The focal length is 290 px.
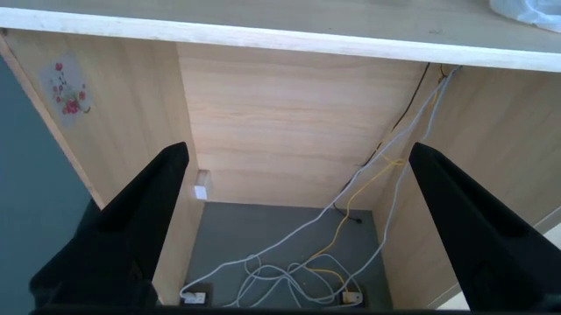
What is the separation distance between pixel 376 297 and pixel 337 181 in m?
0.457

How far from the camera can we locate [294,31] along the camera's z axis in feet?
0.664

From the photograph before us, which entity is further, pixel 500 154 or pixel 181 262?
pixel 181 262

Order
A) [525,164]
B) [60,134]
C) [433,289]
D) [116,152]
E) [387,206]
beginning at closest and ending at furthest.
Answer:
[60,134]
[116,152]
[525,164]
[433,289]
[387,206]

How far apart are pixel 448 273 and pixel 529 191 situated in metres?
0.335

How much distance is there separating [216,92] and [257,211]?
587 millimetres

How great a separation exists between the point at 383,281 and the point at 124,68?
1115 millimetres

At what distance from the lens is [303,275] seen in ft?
3.718

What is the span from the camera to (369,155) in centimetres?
108.7

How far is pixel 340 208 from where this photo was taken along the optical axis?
1.319m

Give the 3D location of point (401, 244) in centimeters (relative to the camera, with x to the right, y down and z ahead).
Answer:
(42.3, 27.9, 105.6)

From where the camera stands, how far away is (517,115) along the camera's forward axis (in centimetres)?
62.1

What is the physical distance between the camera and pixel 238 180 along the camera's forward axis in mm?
1188

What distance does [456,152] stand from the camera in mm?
796

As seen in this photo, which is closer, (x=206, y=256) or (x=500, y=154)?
(x=500, y=154)

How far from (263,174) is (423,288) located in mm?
664

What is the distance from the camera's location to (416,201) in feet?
3.181

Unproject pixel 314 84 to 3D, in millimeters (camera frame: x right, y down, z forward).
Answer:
(95, -246, 879)

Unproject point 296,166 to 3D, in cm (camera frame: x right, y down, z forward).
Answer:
(5.5, 0.1, 113.5)

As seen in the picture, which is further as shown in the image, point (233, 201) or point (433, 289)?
point (233, 201)

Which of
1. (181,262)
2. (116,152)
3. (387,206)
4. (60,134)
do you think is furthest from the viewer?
(387,206)

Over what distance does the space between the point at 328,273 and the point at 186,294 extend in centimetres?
53.3

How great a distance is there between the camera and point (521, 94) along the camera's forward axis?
0.613 metres
